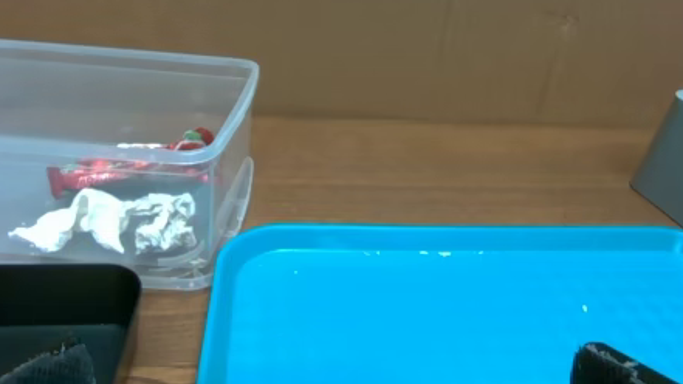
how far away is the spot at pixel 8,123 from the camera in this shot 47 cm
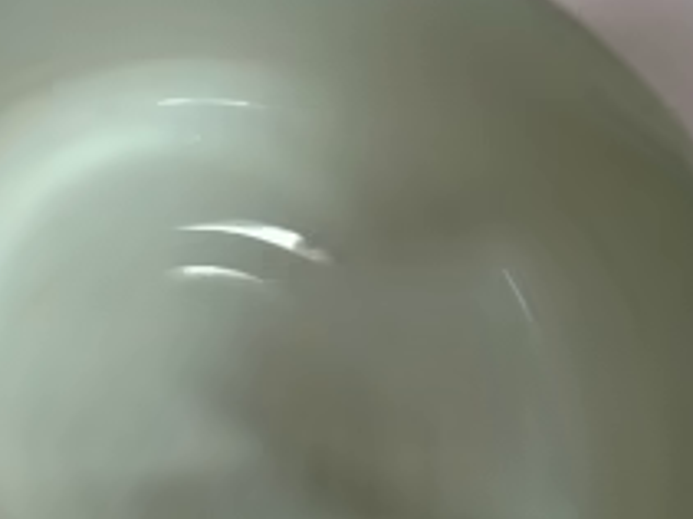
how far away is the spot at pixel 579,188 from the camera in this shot 13 cm
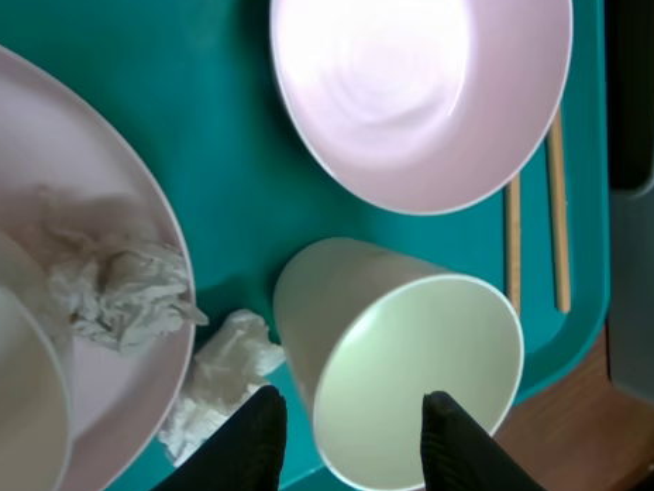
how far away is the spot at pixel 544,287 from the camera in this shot 27 cm
